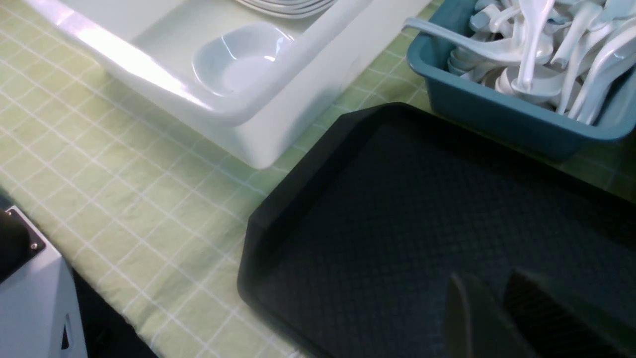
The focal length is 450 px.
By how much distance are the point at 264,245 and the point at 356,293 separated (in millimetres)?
107

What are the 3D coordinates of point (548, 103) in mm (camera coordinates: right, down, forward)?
(236, -89, 484)

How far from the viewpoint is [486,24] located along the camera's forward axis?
536 millimetres

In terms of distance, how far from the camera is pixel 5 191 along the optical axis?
56.8 cm

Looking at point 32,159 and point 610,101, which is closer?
point 610,101

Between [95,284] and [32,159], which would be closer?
[95,284]

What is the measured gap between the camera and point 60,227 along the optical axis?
20.89 inches

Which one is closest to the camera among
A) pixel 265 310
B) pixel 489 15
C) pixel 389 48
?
pixel 265 310

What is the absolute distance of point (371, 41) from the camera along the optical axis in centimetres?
56.2

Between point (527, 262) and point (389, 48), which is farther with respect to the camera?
point (389, 48)

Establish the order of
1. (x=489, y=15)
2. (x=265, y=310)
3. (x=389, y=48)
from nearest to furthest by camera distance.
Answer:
(x=265, y=310)
(x=489, y=15)
(x=389, y=48)

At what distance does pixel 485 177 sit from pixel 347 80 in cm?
21.0

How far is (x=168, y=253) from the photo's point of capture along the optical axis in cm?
49.8

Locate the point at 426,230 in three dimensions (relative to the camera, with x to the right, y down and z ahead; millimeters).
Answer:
(105, 47, 480)

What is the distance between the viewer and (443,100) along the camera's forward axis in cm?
51.3

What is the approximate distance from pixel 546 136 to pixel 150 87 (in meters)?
0.41

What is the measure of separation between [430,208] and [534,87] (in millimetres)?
167

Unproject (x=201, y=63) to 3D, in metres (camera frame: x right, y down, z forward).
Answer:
(-0.157, -0.155, 0.565)

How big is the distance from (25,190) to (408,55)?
494mm

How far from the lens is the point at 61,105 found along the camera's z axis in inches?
25.03

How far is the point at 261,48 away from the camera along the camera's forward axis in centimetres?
58.9

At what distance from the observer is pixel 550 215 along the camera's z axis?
1.558 feet

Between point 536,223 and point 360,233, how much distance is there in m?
0.18
